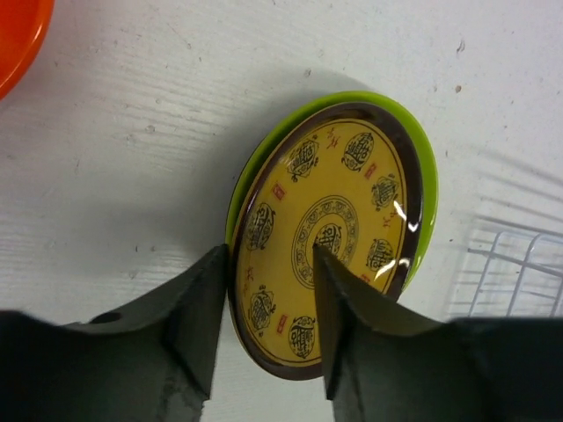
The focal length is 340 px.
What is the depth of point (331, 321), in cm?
10.1
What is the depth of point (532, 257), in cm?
35.3
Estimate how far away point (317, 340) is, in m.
0.192
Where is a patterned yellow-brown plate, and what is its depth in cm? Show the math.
Position in the image: (339, 185)
Edge pixels: (275, 374), (375, 105)
Size in the image = √((375 - 275)² + (374 - 105)²) = 287 px
Actual size ≈ 14.7 cm
Depth = focal length · actual size / size in the image = 340 · 14.7 / 287 = 17.4 cm
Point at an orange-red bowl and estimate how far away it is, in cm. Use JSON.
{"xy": [24, 18], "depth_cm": 9.4}
